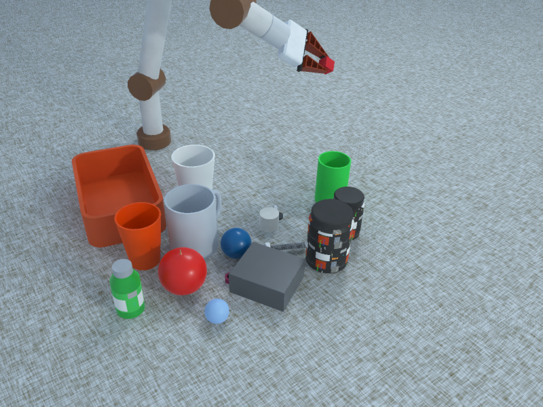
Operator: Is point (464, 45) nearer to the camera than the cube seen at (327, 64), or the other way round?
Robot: the cube seen at (327, 64)
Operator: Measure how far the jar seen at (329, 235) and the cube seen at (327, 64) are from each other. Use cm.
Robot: 36.8 centimetres
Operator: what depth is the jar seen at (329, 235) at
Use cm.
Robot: 86.3 centimetres
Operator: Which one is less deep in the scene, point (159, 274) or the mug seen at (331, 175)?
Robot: point (159, 274)
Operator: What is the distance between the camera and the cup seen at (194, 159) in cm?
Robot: 106.7 centimetres
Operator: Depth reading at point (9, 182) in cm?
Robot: 112.8 centimetres
